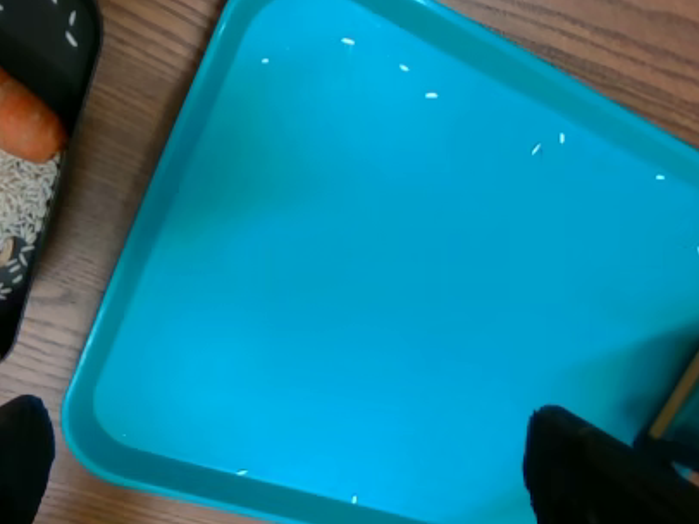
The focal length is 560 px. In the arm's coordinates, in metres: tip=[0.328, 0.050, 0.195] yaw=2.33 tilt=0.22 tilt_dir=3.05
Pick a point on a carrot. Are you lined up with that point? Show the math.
Carrot: at (11, 116)
Spot straight below the gripper: (223, 176)
Gap right in the picture: about -0.089 m
Gap up in the picture: about 0.034 m
Picture right, in the arm's axes = (cos(yaw), sin(yaw)) = (cos(2.33), sin(2.33)) = (-0.688, 0.725)
Picture up, in the arm's axes = (-sin(yaw), cos(yaw)) = (-0.725, -0.688)
Move = gap right * picture right + gap up * picture up = -0.089 * (-0.688, 0.725) + 0.034 * (-0.725, -0.688) = (0.037, -0.088) m
Target = tip + move = (0.328, 0.050) + (0.037, -0.088) = (0.365, -0.038) m
Length of the move = sqrt(0.037^2 + (-0.088)^2) = 0.095 m
Lined up (within 0.02 m)? 0.095 >= 0.02, so no
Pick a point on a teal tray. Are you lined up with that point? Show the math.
Teal tray: at (439, 252)
Spot straight below the gripper: (223, 176)
Gap right in the picture: about 0.121 m
Gap up in the picture: about -0.047 m
Picture right, in the arm's axes = (cos(yaw), sin(yaw)) = (cos(2.33), sin(2.33)) = (-0.688, 0.725)
Picture up, in the arm's axes = (-sin(yaw), cos(yaw)) = (-0.725, -0.688)
Move = gap right * picture right + gap up * picture up = 0.121 * (-0.688, 0.725) + (-0.047) * (-0.725, -0.688) = (-0.049, 0.120) m
Target = tip + move = (0.328, 0.050) + (-0.049, 0.120) = (0.279, 0.170) m
Length of the move = sqrt((-0.049)^2 + 0.120^2) = 0.130 m
Lined up (within 0.02 m)? 0.130 >= 0.02, so no
